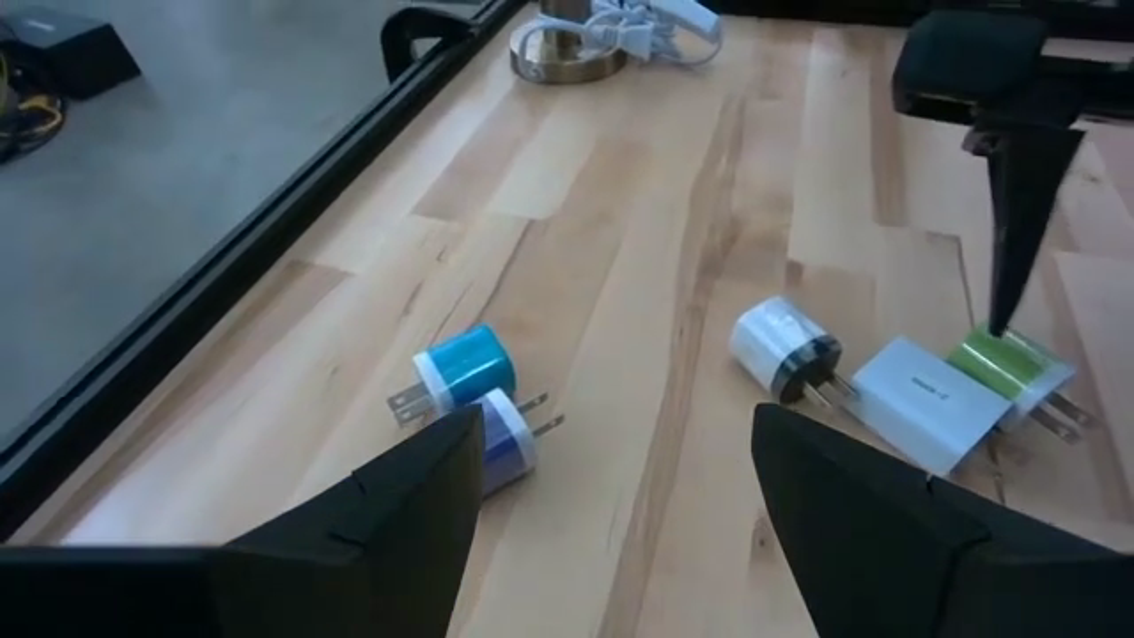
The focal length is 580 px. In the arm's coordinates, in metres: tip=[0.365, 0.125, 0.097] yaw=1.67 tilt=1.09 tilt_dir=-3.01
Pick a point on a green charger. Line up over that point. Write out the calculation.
Green charger: at (1017, 369)
Spot straight below the gripper: (622, 608)
Offset right in the picture ≈ 0.155 m
Offset up in the picture ≈ 0.073 m
Picture right, in the arm's axes = (cos(yaw), sin(yaw)) = (cos(1.67), sin(1.67)) = (-0.099, 0.995)
Picture up, in the arm's axes = (-sin(yaw), cos(yaw)) = (-0.995, -0.099)
Move = offset right × picture right + offset up × picture up = 0.155 × (-0.099, 0.995) + 0.073 × (-0.995, -0.099) = (-0.088, 0.147) m
Goal = tip + move = (0.365, 0.125) + (-0.088, 0.147) = (0.277, 0.272) m
Distance to move = √((-0.088)² + 0.147²) = 0.171 m
Lined up to begin with (within 0.02 m)? 0.171 ≥ 0.02, so no
